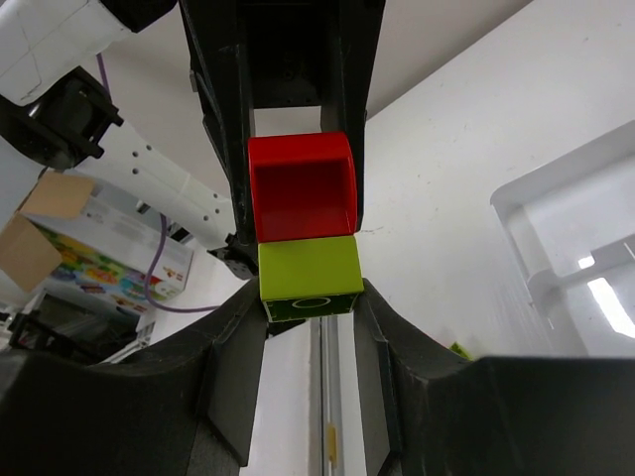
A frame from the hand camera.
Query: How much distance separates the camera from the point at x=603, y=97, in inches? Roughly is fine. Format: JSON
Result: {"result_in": 17}
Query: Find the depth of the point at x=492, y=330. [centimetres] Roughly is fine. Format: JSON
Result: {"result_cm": 37}
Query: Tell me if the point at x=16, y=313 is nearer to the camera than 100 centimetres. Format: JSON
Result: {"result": false}
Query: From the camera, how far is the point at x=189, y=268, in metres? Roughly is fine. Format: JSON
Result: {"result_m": 0.93}
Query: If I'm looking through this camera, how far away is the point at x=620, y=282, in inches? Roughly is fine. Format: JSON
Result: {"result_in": 13}
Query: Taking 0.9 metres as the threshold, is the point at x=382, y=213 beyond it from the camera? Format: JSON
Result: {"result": false}
